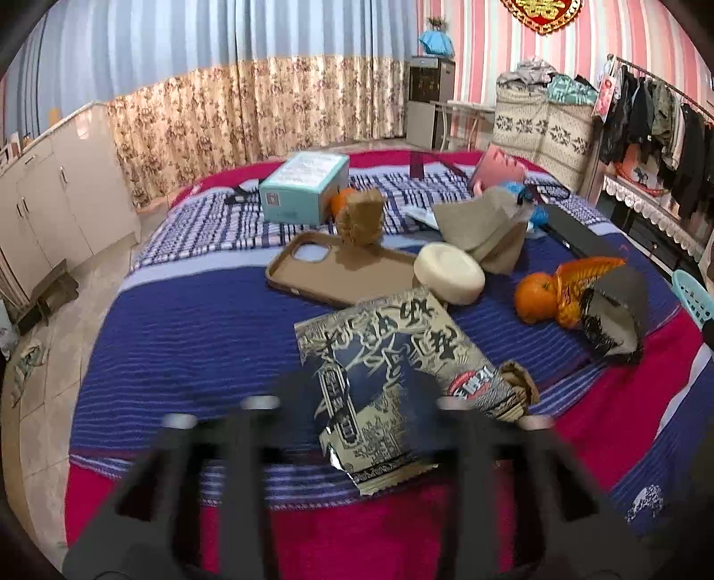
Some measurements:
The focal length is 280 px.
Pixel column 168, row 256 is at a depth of 24.5 cm.
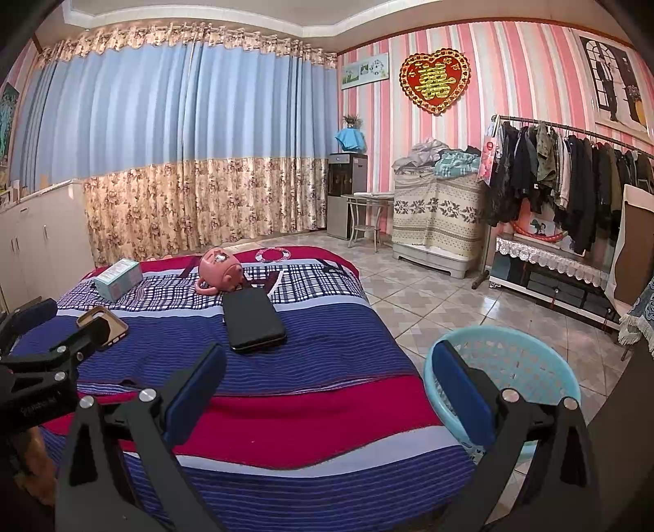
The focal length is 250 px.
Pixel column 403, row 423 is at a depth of 20.3 cm.
